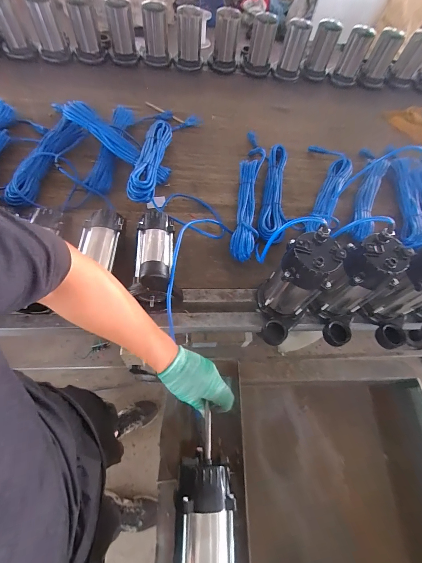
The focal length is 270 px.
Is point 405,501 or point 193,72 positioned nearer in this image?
point 405,501

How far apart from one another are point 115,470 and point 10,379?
1131 mm

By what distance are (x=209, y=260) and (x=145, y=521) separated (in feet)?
3.495

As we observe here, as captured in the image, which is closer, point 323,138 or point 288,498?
point 288,498

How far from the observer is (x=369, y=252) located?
0.471m

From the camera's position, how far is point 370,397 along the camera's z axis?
26.09 inches

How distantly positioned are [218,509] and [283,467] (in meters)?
0.343

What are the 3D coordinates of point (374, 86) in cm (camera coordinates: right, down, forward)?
(66.2, -78.9, 108.4)

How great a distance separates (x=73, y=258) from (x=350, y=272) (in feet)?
1.555

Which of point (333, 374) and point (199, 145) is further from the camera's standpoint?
point (199, 145)

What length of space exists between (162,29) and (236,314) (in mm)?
1111

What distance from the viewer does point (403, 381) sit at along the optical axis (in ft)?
2.123

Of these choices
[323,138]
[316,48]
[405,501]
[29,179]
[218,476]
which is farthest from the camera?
[316,48]

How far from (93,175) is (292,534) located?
107.0cm

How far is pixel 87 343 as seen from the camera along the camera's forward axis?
137.0cm

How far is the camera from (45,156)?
74.9 cm

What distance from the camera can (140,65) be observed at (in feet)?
3.387

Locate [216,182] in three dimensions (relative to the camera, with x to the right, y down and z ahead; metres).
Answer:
(0.016, -0.309, 0.840)

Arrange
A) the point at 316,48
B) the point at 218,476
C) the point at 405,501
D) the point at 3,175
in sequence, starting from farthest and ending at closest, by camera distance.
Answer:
1. the point at 316,48
2. the point at 3,175
3. the point at 405,501
4. the point at 218,476

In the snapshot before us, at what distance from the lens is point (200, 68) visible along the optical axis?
1.050 metres

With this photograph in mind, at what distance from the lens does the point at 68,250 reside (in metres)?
0.346

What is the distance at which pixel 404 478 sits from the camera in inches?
23.34

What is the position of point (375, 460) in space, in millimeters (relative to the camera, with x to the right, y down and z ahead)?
(386, 420, 629)
